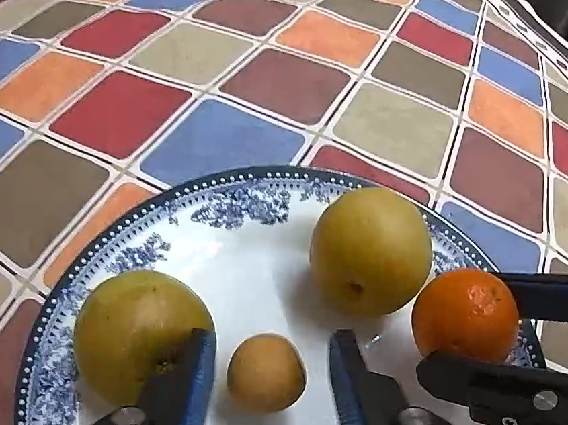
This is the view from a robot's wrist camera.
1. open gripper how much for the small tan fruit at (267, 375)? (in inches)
about 1.0 in
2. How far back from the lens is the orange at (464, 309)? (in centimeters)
about 12.9 cm
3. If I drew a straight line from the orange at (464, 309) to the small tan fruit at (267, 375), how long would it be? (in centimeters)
about 7.0 cm
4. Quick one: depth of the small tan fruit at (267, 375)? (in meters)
about 0.124 m
